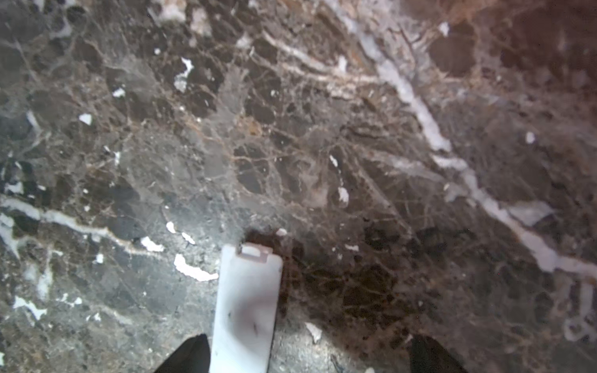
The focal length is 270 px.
- nearer item, the point at (99, 94) vs the point at (479, 239): the point at (479, 239)
- deeper object, the point at (80, 355) vs the point at (444, 34): the point at (80, 355)
- the point at (404, 209) camera distance: 10.0 cm
